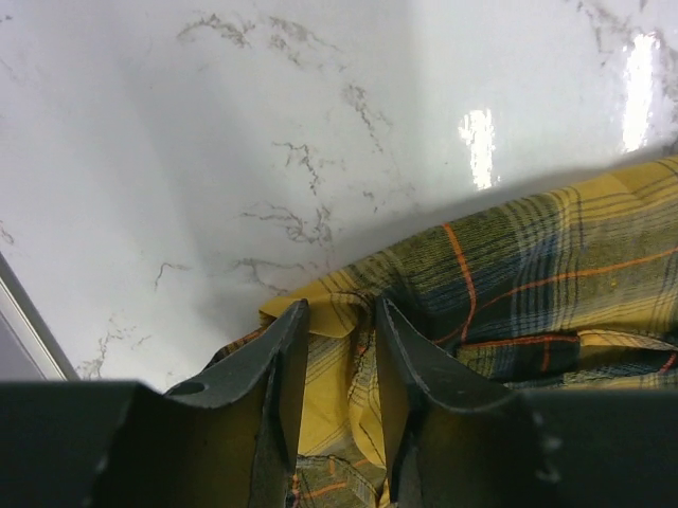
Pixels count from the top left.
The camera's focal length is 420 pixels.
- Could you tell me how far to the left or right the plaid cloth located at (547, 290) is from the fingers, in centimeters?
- right: 8.3 cm
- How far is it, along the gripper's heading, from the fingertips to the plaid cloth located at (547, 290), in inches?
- about 0.6 in
